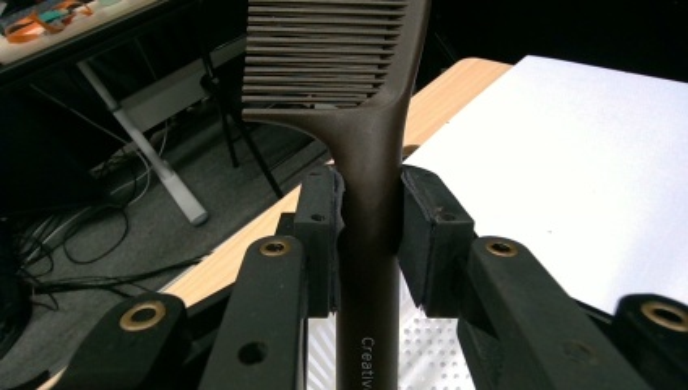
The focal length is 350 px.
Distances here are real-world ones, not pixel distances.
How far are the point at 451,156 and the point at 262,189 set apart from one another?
44.80 inches

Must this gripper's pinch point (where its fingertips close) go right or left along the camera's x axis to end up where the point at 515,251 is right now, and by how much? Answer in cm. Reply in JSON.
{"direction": "right", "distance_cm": 2.5}

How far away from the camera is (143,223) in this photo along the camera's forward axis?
1.447 metres

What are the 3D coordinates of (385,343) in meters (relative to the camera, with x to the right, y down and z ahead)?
(0.011, 0.040, 0.096)

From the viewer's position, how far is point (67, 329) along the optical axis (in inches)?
45.86

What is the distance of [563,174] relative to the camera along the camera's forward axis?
35.0cm

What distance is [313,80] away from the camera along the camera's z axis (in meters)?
0.089

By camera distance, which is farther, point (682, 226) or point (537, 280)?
point (682, 226)

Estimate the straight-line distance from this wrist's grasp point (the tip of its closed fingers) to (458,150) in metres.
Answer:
0.321

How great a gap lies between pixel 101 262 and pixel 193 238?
37.5 centimetres

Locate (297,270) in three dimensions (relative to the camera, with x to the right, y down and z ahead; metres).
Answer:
(-0.009, 0.014, 0.066)

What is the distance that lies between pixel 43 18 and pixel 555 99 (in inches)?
44.67

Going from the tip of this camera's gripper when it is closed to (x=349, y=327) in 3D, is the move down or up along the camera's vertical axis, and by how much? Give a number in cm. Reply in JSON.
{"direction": "down", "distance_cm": 3.4}

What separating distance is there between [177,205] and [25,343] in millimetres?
654

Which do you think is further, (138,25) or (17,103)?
(17,103)

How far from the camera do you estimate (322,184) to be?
0.089 metres

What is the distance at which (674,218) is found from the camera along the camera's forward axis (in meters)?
0.295

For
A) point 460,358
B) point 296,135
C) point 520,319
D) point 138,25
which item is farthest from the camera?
point 296,135

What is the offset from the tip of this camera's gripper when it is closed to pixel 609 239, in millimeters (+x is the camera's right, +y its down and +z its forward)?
(214, 35, 183)

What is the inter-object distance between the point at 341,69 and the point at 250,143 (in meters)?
1.110

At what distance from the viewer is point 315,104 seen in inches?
3.51

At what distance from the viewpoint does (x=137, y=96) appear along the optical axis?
137.9 cm

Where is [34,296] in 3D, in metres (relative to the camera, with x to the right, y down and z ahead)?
(-1.144, 0.374, 1.292)

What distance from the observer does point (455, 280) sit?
7.9 centimetres

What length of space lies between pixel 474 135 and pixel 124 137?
1.713 meters

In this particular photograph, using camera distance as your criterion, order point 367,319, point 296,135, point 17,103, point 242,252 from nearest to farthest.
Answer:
point 367,319 → point 242,252 → point 17,103 → point 296,135

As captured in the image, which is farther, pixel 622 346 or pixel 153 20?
pixel 153 20
